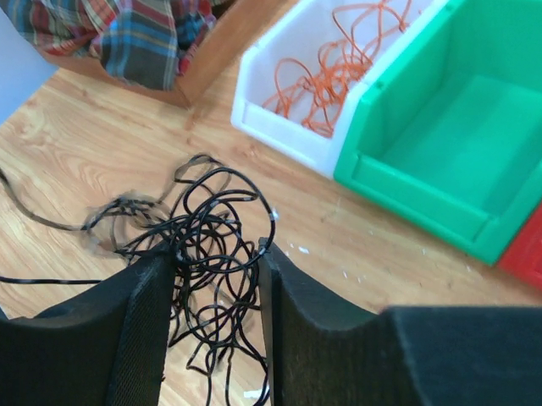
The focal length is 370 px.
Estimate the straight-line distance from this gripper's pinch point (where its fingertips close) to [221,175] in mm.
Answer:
221

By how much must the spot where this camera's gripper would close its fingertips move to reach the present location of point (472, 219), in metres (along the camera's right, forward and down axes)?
(0.146, 0.092, -0.008)

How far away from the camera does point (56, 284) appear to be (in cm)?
34.3

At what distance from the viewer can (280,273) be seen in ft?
0.339

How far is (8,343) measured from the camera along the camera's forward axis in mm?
38

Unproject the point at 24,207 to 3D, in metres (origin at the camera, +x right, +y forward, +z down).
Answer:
(-0.301, 0.412, 0.006)

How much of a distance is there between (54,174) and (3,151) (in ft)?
0.427

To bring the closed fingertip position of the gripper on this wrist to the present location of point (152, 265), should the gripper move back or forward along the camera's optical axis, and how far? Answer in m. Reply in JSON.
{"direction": "back", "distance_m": 0.041}

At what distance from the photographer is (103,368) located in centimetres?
6.0

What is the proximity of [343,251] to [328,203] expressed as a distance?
46 mm

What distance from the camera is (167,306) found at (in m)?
0.118

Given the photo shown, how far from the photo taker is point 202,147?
0.388 meters

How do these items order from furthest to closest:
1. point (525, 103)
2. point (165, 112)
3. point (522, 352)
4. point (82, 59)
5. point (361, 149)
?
1. point (82, 59)
2. point (165, 112)
3. point (525, 103)
4. point (361, 149)
5. point (522, 352)

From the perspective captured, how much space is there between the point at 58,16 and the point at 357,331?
0.498 m

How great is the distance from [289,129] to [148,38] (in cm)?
17.1

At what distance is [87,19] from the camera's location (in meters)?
0.397

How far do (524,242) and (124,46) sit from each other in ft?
1.179

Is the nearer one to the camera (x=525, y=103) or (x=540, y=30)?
(x=540, y=30)

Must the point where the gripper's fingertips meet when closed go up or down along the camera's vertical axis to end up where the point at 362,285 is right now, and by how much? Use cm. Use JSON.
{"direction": "down", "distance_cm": 4.2}

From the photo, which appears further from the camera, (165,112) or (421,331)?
(165,112)

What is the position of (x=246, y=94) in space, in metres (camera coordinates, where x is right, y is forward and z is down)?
(-0.023, 0.336, -0.101)

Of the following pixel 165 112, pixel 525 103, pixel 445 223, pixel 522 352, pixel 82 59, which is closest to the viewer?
pixel 522 352

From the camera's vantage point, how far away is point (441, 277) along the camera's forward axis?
10.56 inches

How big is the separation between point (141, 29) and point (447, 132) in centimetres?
29.6

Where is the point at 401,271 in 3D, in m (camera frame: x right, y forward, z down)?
(0.094, 0.276, 0.050)

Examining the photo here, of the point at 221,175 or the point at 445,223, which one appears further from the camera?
the point at 221,175

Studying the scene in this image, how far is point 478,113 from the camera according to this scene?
32.5cm
